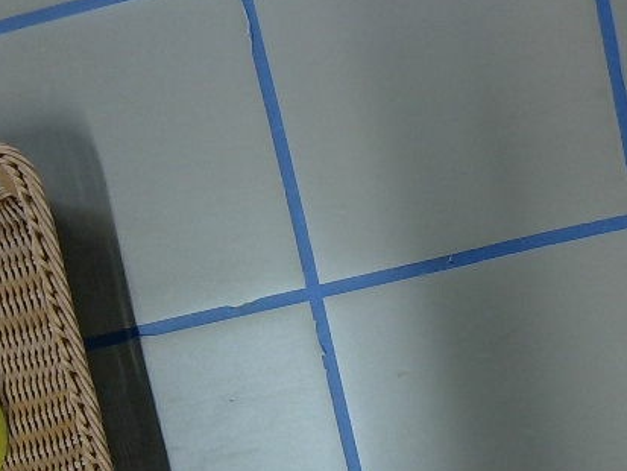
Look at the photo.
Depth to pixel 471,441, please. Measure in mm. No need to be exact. The camera is 499 mm from pixel 471,441.
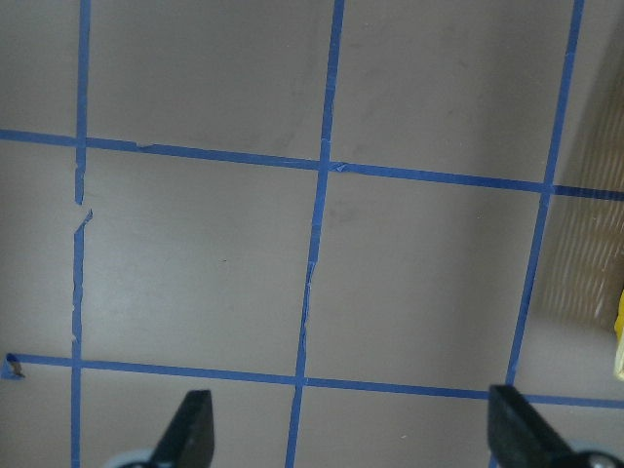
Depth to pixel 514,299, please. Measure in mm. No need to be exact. The camera is 497 mm from pixel 514,299.
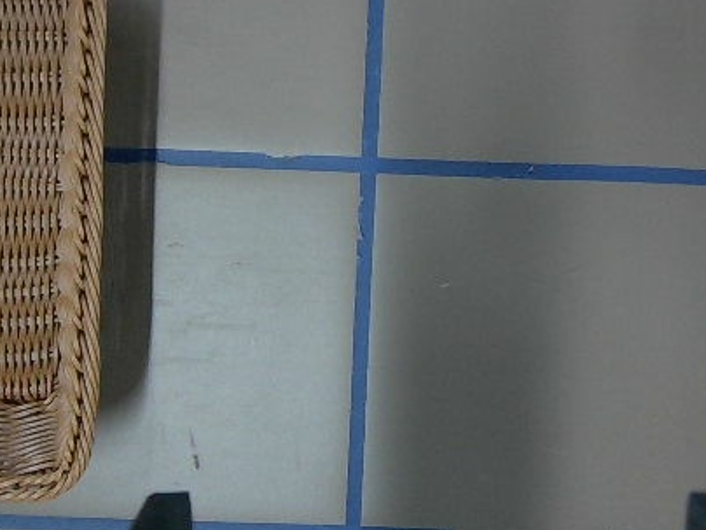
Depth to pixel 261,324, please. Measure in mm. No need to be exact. The camera is 514 mm from pixel 261,324.
